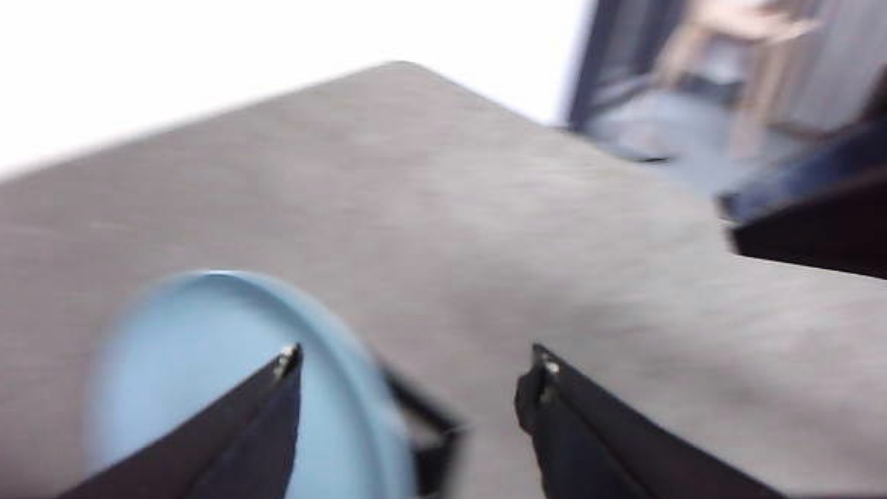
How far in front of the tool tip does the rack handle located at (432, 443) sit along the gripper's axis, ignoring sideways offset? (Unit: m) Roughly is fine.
Measured along the approach axis, the fingertips are short of the rack handle located at (432, 443) by 0.24 m.
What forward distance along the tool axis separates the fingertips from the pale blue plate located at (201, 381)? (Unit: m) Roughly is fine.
Depth-wise, along the approach, the pale blue plate located at (201, 381) lies in front of the fingers by 0.21 m.
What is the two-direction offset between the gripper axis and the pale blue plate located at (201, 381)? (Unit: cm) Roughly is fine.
To line the gripper up with the pale blue plate located at (201, 381) in its own frame, it should move 12 cm left and 14 cm down.
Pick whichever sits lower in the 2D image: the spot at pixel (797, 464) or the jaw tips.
The spot at pixel (797, 464) is lower in the 2D image.
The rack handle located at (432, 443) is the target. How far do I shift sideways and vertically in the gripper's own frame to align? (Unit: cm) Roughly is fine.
To center the rack handle located at (432, 443) on the tool axis, the gripper moves 1 cm right and 20 cm down.
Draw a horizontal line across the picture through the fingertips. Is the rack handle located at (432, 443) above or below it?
The rack handle located at (432, 443) appears below the fingertips in the picture.
